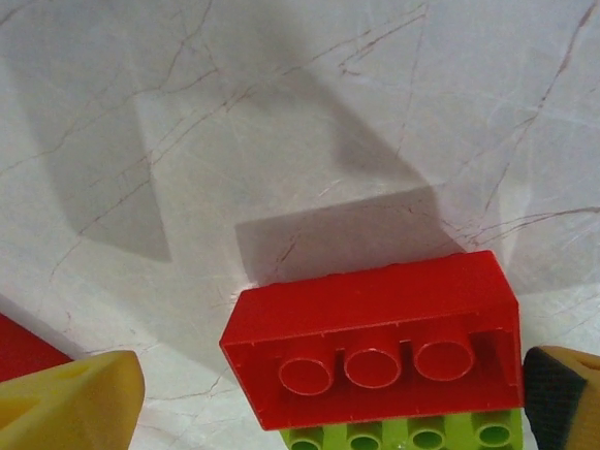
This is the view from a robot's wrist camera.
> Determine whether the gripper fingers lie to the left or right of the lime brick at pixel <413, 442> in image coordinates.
Left.
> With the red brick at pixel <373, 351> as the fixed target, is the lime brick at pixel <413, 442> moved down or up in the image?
Up.
